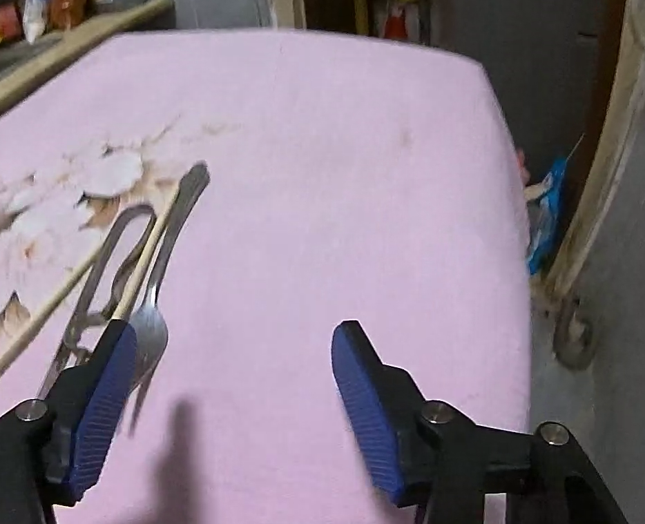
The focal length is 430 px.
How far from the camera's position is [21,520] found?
0.044m

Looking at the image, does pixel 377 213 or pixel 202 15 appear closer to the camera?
pixel 377 213

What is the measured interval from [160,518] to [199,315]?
89mm

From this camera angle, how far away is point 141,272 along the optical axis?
194mm

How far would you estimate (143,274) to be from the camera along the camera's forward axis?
0.631 ft

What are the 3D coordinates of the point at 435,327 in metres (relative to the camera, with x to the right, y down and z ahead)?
(0.047, 0.027, 0.169)

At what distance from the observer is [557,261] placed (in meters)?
1.017

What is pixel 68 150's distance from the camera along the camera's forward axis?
0.910ft

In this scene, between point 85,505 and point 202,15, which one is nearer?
point 85,505

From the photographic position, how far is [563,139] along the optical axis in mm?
1085

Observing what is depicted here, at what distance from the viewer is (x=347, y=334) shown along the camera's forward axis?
118 millimetres

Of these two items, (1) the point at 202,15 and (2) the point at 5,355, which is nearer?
(2) the point at 5,355

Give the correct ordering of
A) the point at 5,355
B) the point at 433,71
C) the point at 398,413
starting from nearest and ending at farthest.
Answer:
the point at 398,413
the point at 5,355
the point at 433,71

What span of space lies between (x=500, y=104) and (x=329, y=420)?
45.79 inches

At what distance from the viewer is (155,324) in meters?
0.172

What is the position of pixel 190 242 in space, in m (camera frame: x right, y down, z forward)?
(-0.067, -0.009, 0.208)

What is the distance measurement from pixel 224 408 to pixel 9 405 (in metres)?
0.096

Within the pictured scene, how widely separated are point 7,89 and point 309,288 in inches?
20.20

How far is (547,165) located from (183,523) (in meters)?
1.328

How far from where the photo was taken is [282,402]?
149mm

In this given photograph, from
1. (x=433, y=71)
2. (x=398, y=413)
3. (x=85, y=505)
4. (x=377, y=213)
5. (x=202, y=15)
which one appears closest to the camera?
(x=398, y=413)

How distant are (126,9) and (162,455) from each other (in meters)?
0.807

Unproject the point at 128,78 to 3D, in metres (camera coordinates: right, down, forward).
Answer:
(-0.188, -0.184, 0.364)
